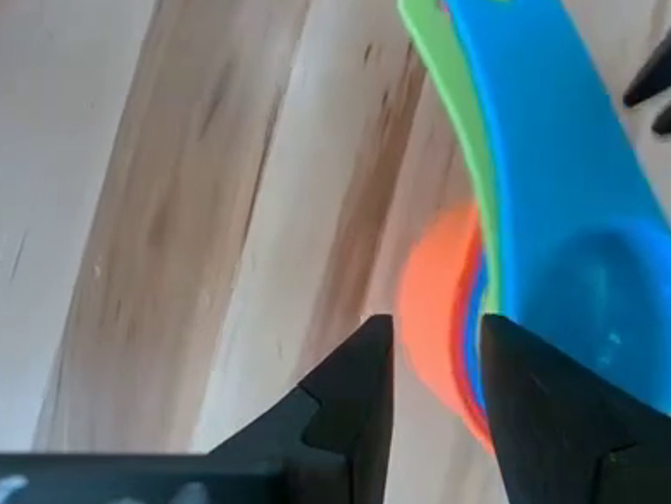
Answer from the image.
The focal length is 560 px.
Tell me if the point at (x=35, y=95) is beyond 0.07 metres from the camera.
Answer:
Yes
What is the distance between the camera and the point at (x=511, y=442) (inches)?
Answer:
Looks like 3.3 inches.
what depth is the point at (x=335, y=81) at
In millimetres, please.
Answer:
It's about 186 millimetres away.
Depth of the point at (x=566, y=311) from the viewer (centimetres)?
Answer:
15.0 centimetres.
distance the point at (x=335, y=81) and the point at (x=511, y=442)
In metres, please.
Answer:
That's roughly 0.135 metres.
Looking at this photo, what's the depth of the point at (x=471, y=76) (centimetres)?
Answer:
About 13.1 centimetres from the camera.
